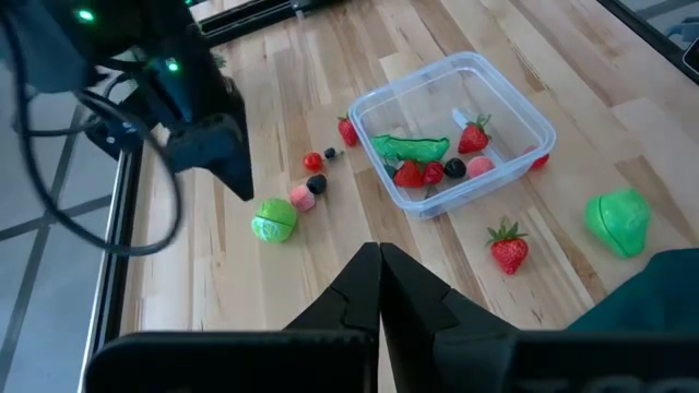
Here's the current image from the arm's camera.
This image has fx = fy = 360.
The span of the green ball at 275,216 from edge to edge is 1.8 inches.
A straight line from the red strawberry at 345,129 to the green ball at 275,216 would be 5.7 inches long.
